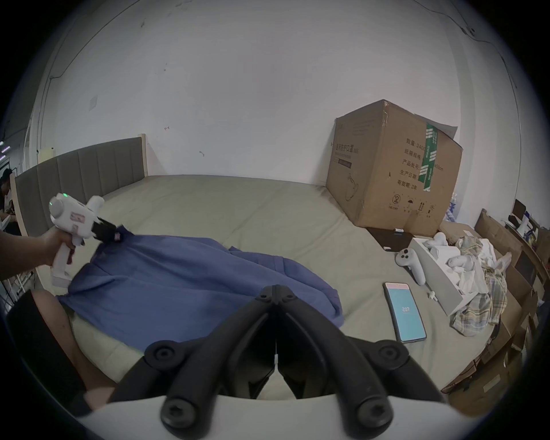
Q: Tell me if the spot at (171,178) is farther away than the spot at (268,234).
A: yes
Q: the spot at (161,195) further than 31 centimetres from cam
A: yes
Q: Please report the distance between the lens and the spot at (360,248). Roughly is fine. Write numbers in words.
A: forty-five centimetres
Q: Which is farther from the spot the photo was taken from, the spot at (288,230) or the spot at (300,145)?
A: the spot at (300,145)
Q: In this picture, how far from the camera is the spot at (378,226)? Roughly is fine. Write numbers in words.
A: fifty-eight centimetres
